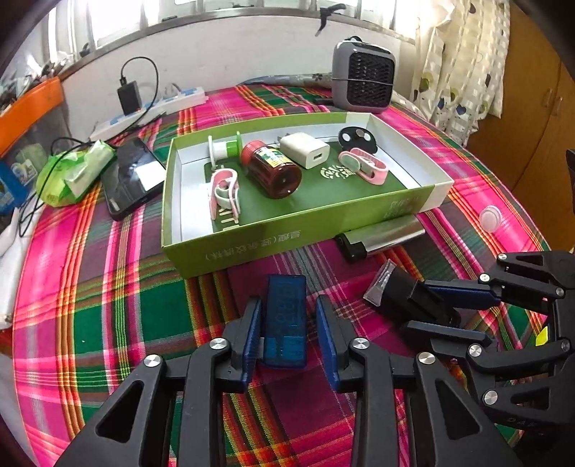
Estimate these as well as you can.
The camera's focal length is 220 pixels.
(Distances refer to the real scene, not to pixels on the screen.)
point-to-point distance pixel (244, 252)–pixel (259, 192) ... 70 mm
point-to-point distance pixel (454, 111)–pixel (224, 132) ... 881 mm
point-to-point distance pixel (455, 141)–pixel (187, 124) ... 488 mm
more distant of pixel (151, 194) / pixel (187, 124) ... Pixel (187, 124)
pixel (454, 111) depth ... 550 mm
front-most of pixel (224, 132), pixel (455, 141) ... Pixel (224, 132)
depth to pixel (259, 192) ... 183 mm
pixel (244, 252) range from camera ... 133 mm
